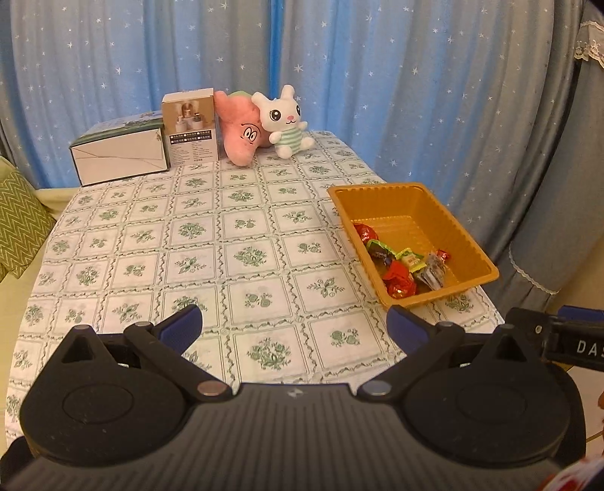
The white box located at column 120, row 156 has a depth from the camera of 0.603 metres.
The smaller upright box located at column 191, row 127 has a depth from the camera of 0.637 metres.
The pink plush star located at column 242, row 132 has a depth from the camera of 0.682 metres.
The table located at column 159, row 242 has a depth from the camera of 0.476 metres.
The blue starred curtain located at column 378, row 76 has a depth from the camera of 0.824 metres.
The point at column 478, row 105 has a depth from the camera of 0.853 metres.
